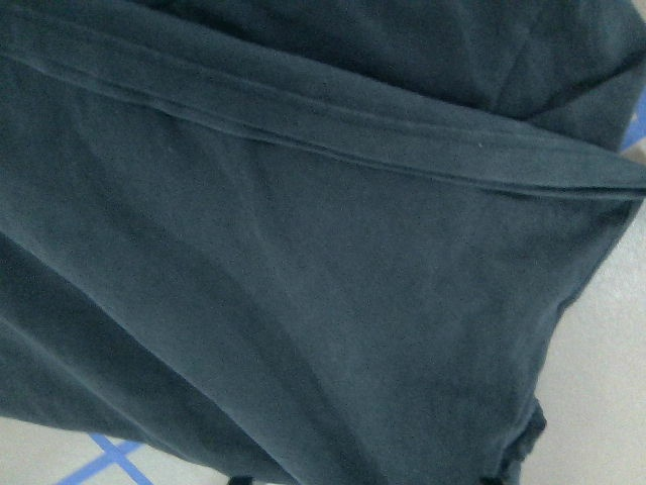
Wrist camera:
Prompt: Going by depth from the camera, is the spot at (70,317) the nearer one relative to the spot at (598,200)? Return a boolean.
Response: False

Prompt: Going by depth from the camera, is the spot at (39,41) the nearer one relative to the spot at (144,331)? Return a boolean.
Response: True

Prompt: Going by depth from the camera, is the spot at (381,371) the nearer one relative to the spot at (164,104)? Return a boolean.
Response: False

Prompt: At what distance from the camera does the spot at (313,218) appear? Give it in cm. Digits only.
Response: 24.8

